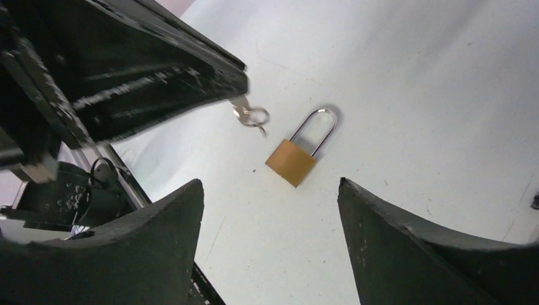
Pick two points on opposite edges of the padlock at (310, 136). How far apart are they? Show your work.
Physical size ~ 11.6 cm
Opposite edges: (280, 175), (331, 111)
Apparent size = sqrt((331 - 280)**2 + (175 - 111)**2) = 82 px
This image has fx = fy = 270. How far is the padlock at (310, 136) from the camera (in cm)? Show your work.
Depth = focal length * physical size / apparent size = 270 * 11.6 / 82 = 38.2 cm
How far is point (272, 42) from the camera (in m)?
0.473
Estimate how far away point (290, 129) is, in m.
0.397
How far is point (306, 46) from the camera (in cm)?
44.1
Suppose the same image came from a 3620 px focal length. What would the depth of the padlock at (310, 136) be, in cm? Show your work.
Depth = focal length * physical size / apparent size = 3620 * 11.6 / 82 = 512.1 cm
